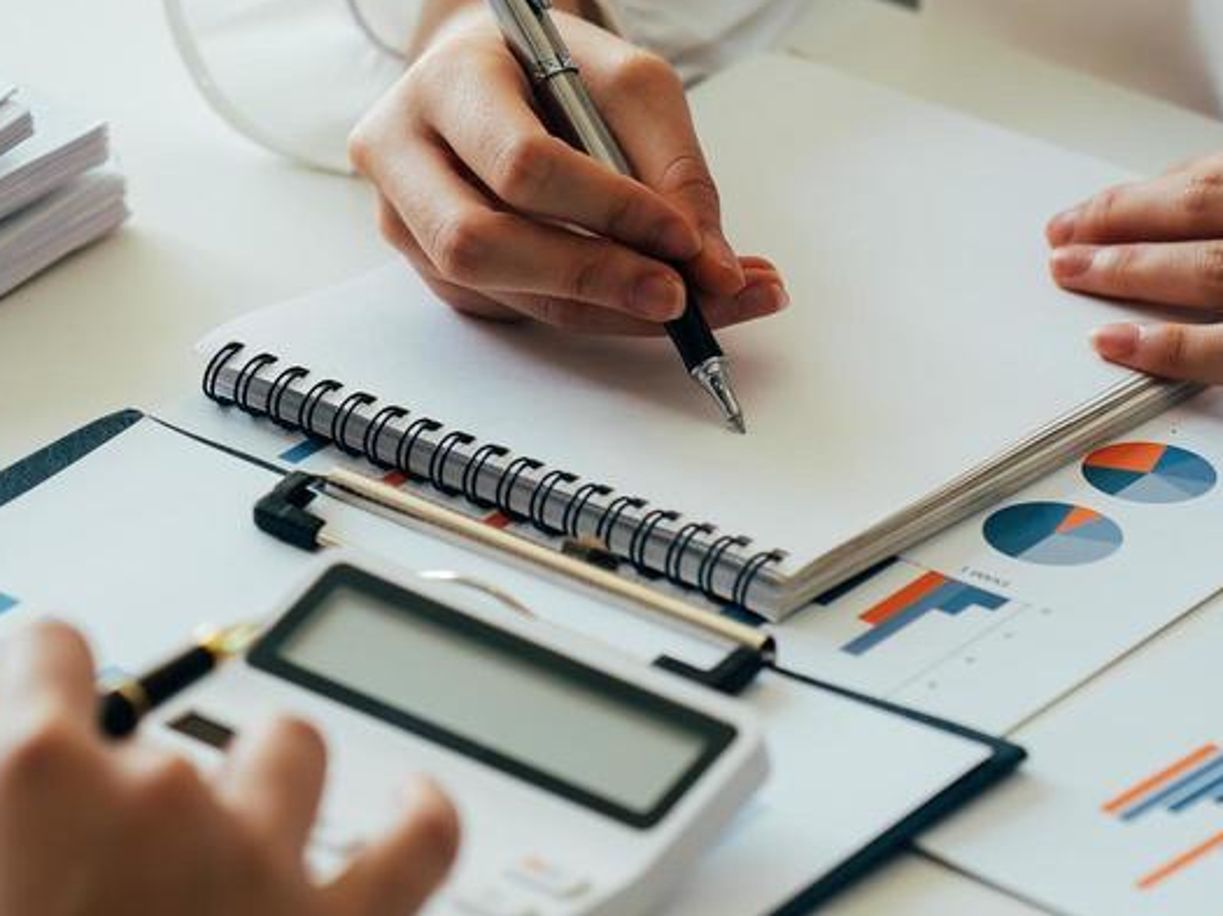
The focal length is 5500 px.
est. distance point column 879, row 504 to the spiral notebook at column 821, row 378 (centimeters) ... 4.9
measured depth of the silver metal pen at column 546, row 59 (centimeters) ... 110.7
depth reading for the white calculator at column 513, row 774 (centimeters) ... 93.5
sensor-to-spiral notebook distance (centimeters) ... 106.4
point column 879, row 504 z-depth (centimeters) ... 102.2
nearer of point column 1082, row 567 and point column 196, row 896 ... point column 196, row 896
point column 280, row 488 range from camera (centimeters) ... 102.1
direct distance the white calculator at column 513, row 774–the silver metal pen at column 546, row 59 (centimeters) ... 21.6
